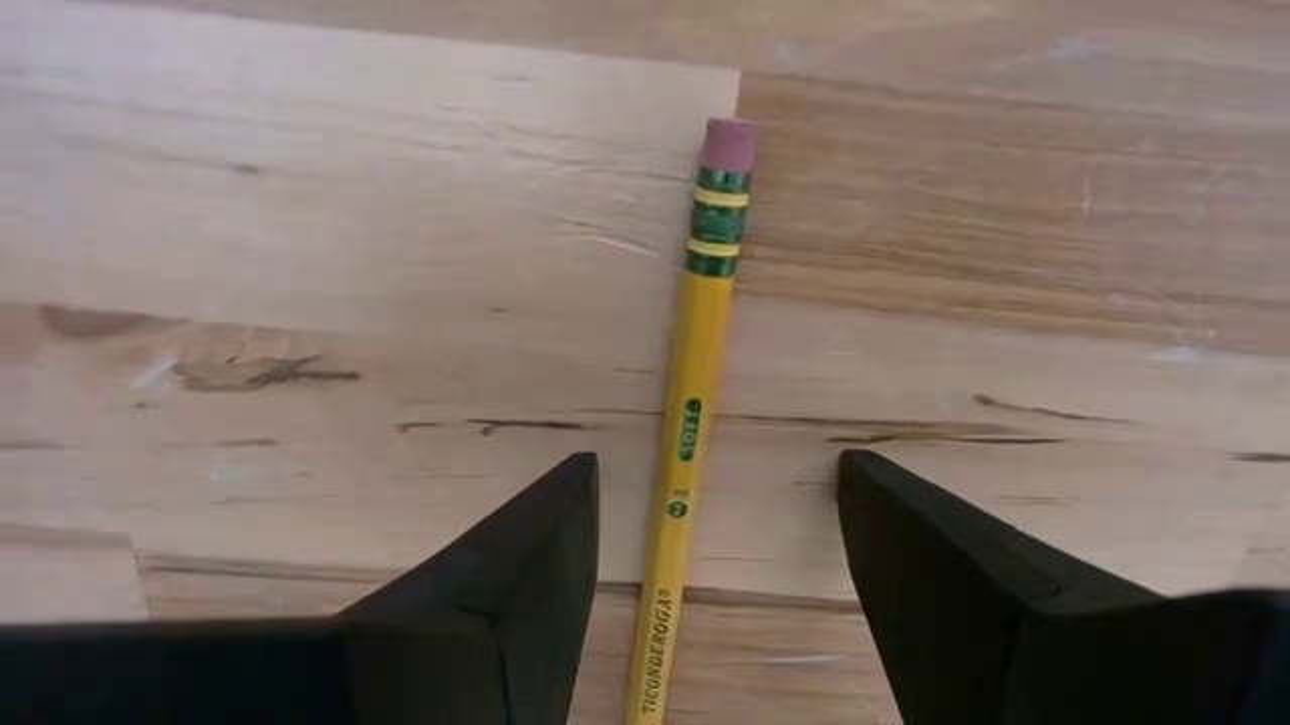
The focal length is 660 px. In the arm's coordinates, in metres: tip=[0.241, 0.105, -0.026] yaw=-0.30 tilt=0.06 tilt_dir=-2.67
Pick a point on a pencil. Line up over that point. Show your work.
Pencil: at (692, 403)
Going straight down, the gripper lands at: (721, 473)
Gap right in the picture ≈ -0.005 m
Gap up in the picture ≈ 0.020 m
Picture right, in the arm's axes = (cos(yaw), sin(yaw)) = (cos(-0.30), sin(-0.30)) = (0.955, -0.296)
Picture up, in the arm's axes = (-sin(yaw), cos(yaw)) = (0.296, 0.955)
Move = gap right × picture right + gap up × picture up = -0.005 × (0.955, -0.296) + 0.020 × (0.296, 0.955) = (0.001, 0.021) m
New position = tip + move = (0.241, 0.105) + (0.001, 0.021) = (0.242, 0.126) m
Distance to move = √(0.001² + 0.021²) = 0.021 m
Lined up already (within 0.02 m)? 0.021 ≥ 0.02, so no
